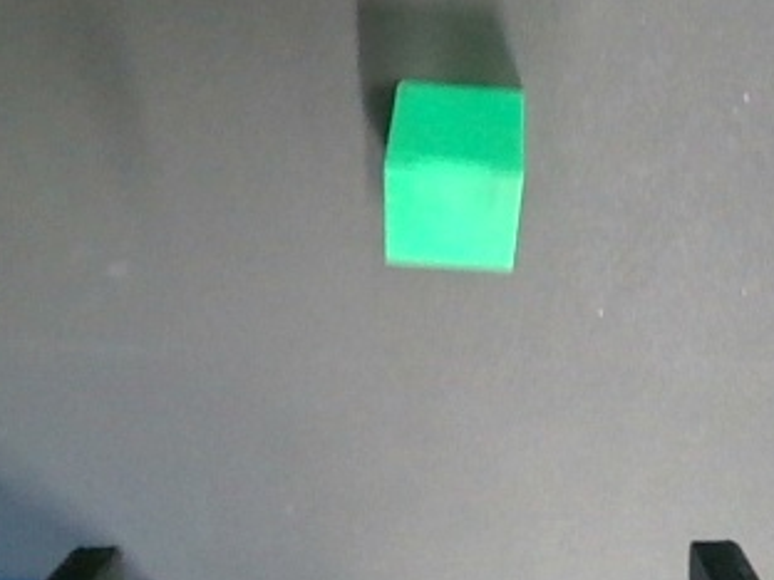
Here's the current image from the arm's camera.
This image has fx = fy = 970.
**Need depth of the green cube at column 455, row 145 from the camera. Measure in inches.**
9.6in

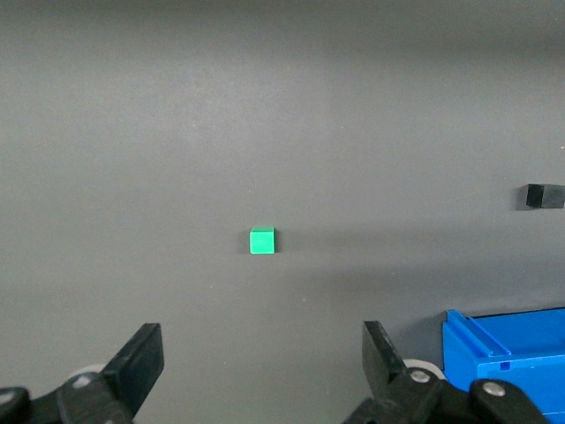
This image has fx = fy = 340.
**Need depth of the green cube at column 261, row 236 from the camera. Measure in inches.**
21.1in

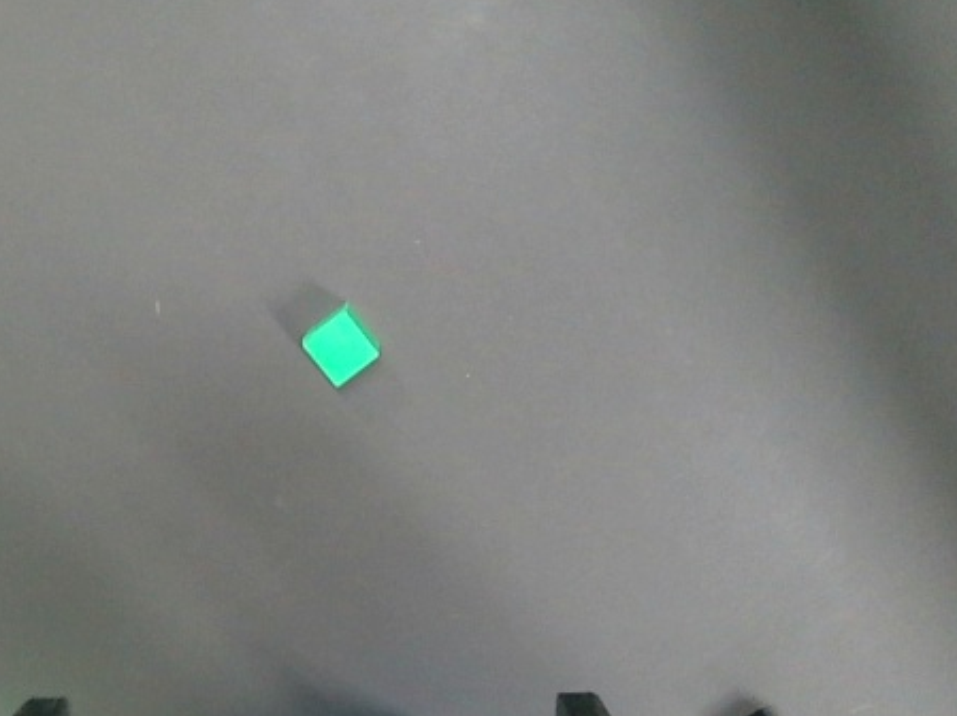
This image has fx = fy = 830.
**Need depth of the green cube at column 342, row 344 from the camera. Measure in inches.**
20.6in

